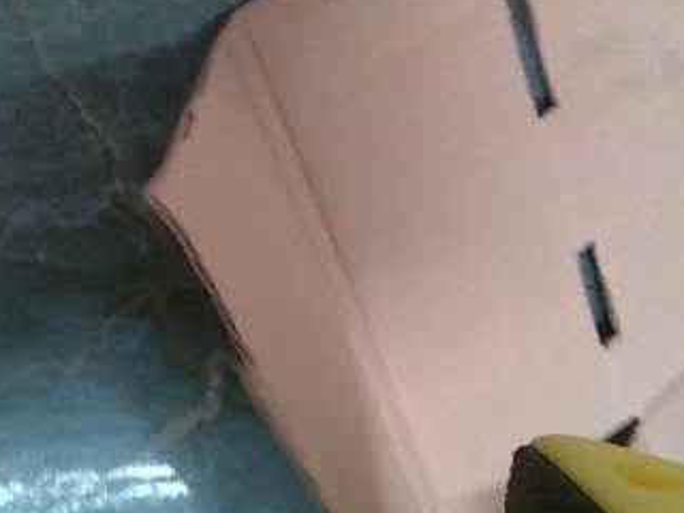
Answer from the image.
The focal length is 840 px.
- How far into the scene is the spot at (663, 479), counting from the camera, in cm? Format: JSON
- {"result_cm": 8.6}
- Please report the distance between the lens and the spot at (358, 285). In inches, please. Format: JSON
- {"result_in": 4.8}
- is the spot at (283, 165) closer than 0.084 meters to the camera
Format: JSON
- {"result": false}
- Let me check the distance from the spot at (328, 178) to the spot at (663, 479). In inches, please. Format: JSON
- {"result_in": 2.0}
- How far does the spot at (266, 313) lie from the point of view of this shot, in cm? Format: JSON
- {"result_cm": 11.2}
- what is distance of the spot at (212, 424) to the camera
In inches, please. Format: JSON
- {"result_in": 4.5}
